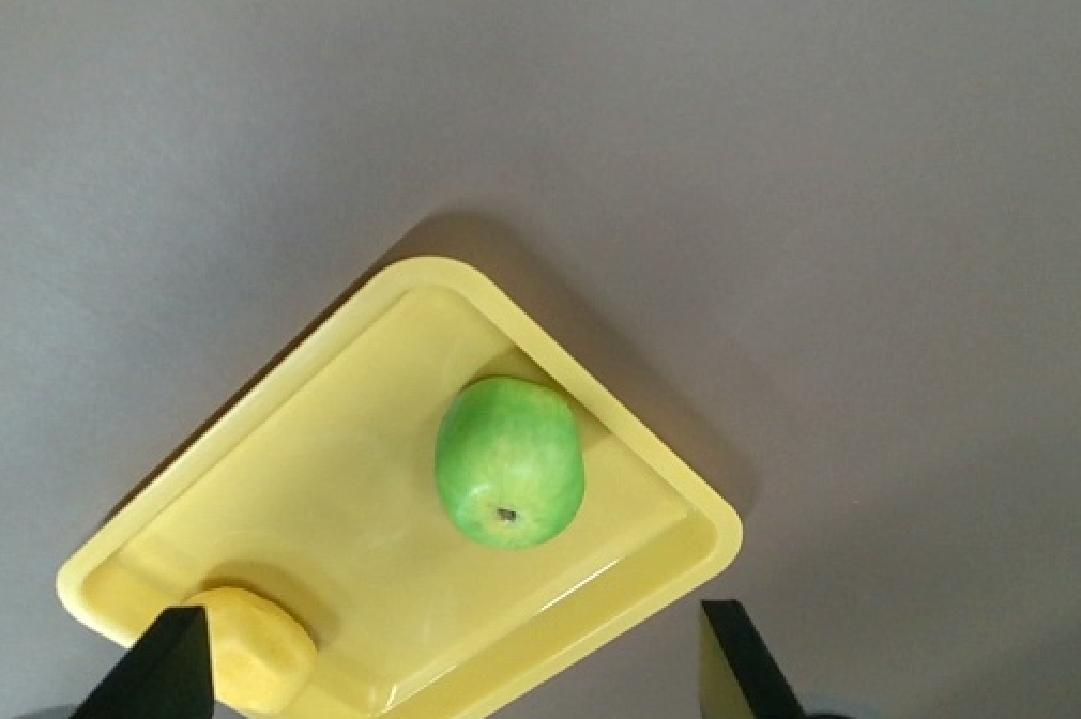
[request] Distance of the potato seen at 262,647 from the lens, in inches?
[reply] 19.4 inches
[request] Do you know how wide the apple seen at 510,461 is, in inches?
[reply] 2.8 inches
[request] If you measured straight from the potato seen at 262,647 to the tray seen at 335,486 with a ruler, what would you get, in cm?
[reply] 11.3 centimetres
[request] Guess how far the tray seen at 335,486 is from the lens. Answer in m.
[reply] 0.474 metres
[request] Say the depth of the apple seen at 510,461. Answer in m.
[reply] 0.387 metres
